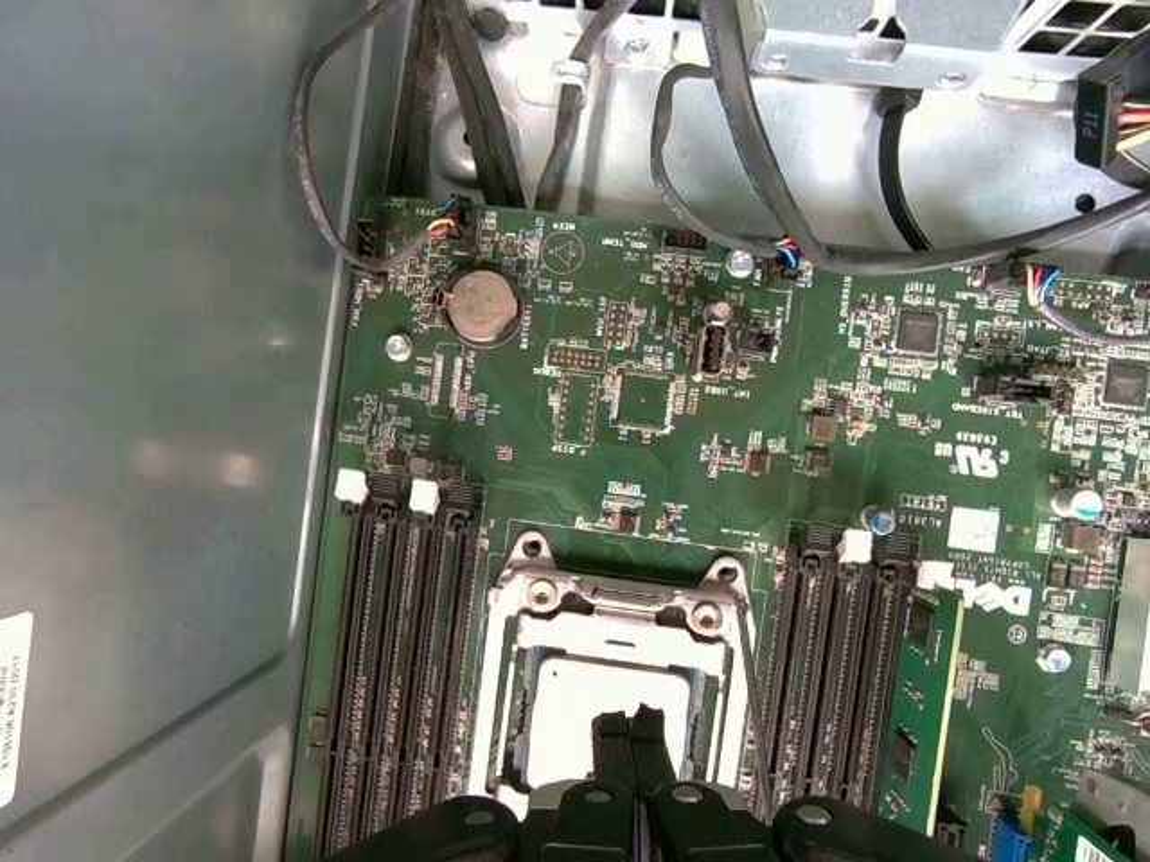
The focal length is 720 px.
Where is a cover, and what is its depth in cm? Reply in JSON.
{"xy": [611, 609], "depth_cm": 19.9}
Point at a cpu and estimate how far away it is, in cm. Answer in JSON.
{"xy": [593, 690], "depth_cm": 19.7}
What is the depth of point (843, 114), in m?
0.211
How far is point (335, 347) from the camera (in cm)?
20.6
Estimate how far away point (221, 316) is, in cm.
15.0
